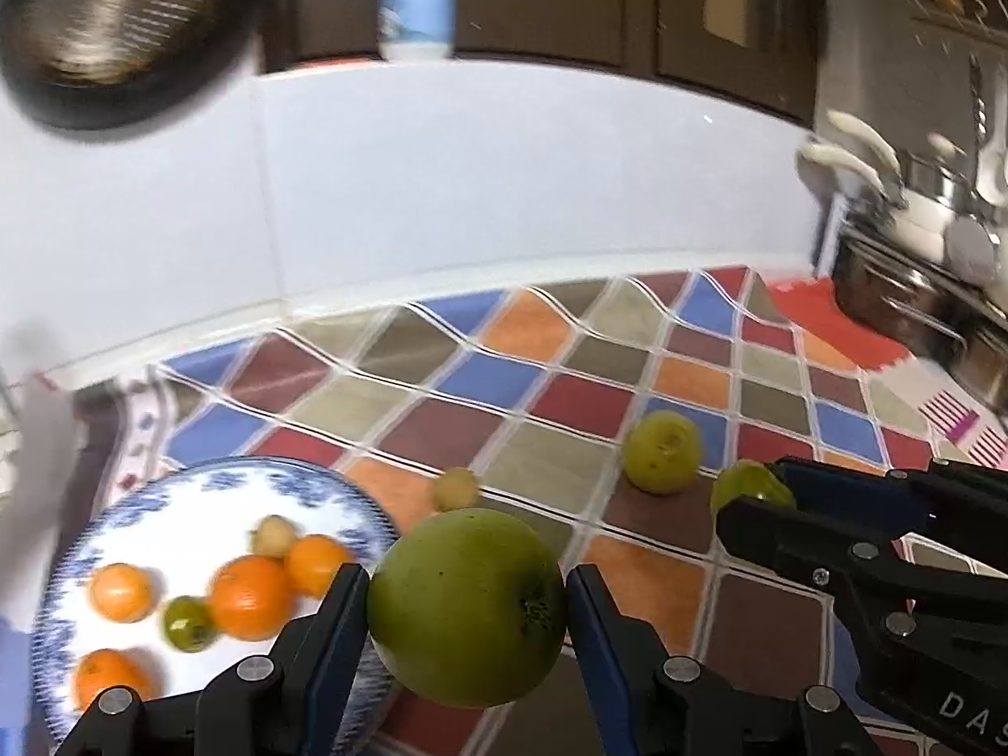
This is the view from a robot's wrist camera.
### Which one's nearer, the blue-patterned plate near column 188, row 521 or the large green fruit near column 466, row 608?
large green fruit

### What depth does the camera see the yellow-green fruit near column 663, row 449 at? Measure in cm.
25.9

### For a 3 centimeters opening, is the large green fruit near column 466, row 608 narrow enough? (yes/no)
No.

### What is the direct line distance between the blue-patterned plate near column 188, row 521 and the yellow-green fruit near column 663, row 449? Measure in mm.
279

